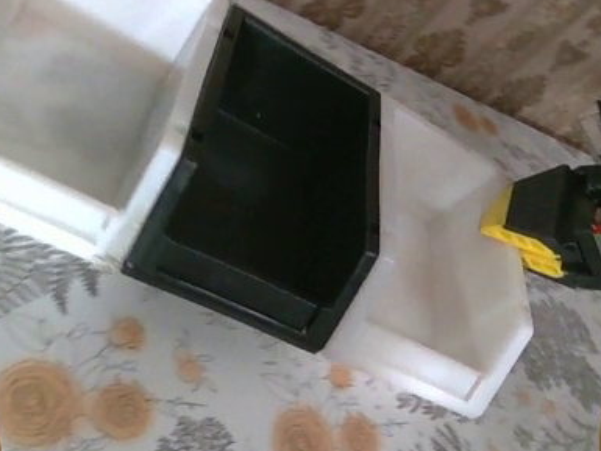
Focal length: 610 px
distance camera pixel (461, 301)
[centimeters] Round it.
Somewhere near 43 cm.
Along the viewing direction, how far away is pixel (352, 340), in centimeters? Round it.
The depth is 35 cm.
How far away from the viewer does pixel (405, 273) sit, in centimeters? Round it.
Pixel (405, 273) sits about 46 cm away.
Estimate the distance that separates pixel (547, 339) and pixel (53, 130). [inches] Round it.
About 17 in.
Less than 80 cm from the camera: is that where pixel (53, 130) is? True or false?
True
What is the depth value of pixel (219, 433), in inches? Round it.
That's 13 in.
